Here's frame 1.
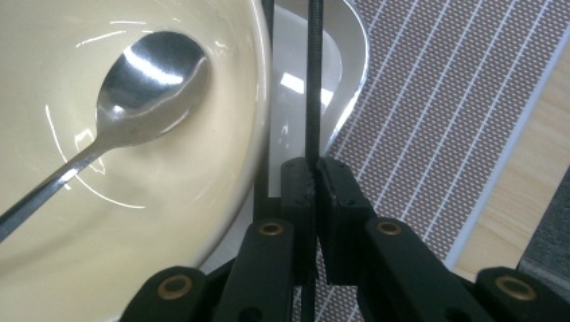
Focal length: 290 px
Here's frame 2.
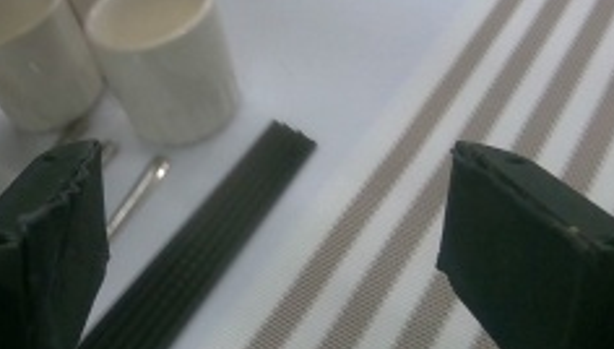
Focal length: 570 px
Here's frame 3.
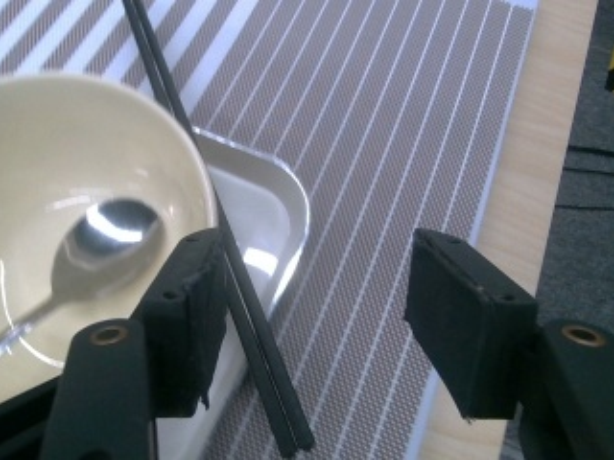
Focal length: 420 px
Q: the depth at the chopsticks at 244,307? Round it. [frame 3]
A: Depth: 17 centimetres.
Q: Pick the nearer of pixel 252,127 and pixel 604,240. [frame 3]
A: Pixel 252,127, by the look of it.
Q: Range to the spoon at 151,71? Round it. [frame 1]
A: Depth: 11 centimetres.
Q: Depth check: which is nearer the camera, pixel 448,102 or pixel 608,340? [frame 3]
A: Pixel 608,340 sits closer.
